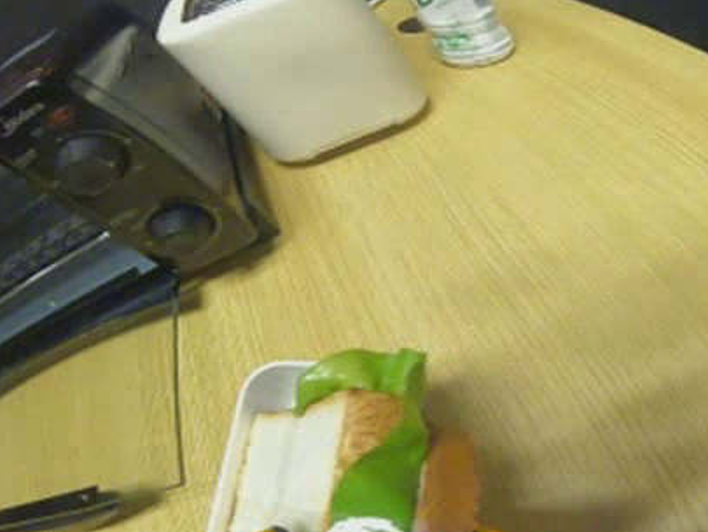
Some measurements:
Depth reading at the dark handle seen at (x=39, y=510)?
=> 27.1 cm
Determine the distance from the white tray seen at (x=261, y=394) to the dark handle seen at (x=39, y=510).
=> 16.7 cm
Pick the farther one: the white box-shaped appliance seen at (x=292, y=49) or the white tray seen at (x=261, y=394).
=> The white box-shaped appliance
Tell me whether the surface at (x=81, y=497) is closer to the camera than the surface at (x=507, y=72).
=> Yes
How far is the round wooden table seen at (x=677, y=286) from me, looking through this camera?
=> 25.0 cm
